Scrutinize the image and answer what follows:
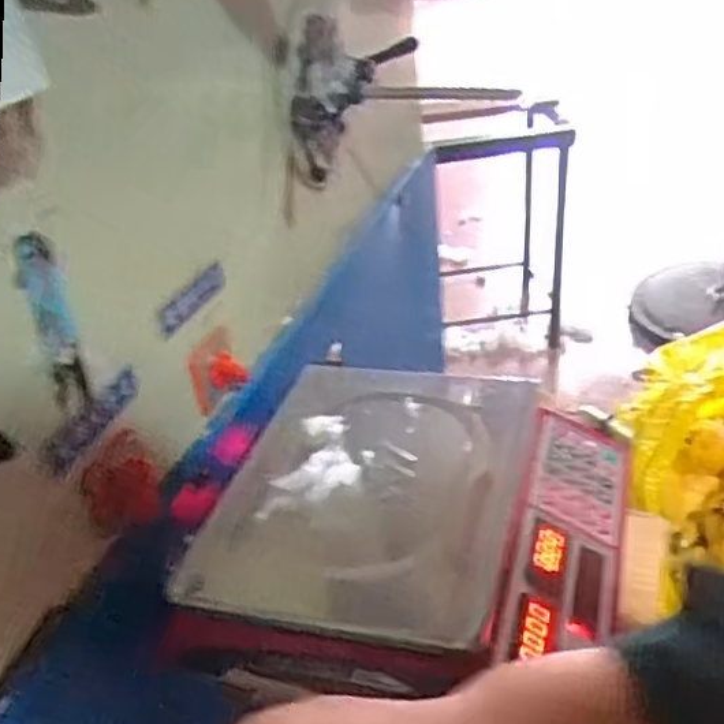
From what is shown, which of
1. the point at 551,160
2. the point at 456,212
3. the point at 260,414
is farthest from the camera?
the point at 456,212

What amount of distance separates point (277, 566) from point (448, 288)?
123.7 cm

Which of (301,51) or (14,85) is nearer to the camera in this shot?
(14,85)

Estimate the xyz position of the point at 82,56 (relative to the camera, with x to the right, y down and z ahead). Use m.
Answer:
(-0.179, -0.196, 0.534)

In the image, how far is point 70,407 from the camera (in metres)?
0.548

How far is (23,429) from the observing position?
1.759 feet

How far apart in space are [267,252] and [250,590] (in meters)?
0.334

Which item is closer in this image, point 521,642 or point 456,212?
point 521,642

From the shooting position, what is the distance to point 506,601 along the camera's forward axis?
579mm

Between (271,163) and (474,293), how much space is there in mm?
1174

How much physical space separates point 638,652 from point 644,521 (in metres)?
0.436

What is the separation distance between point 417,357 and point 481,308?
0.271 meters

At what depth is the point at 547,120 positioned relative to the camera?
4.997ft

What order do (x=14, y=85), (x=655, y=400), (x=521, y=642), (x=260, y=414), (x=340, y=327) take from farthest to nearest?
(x=340, y=327), (x=655, y=400), (x=260, y=414), (x=521, y=642), (x=14, y=85)

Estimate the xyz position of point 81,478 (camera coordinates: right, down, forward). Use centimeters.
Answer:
(-19.1, 8.0, 57.3)

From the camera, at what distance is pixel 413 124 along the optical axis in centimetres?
136.0

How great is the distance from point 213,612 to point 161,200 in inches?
15.37

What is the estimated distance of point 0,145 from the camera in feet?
1.558

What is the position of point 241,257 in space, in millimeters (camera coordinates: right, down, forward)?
(-123, -106, 846)

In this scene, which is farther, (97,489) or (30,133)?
(97,489)

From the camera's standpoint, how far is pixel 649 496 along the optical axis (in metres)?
1.037

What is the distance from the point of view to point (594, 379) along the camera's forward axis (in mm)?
1747

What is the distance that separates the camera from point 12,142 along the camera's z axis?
1.579ft
